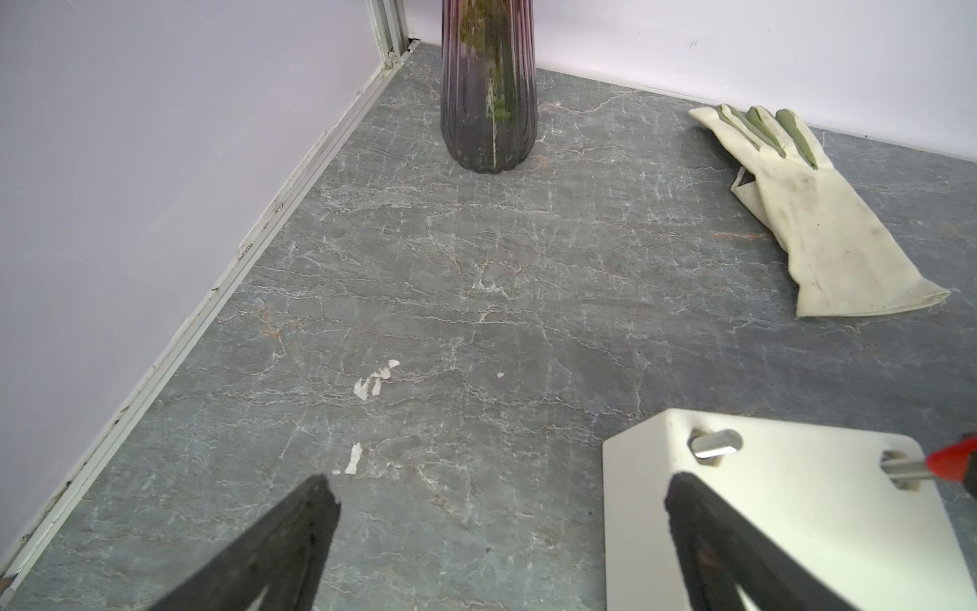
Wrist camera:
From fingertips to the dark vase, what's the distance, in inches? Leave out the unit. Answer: 12.6
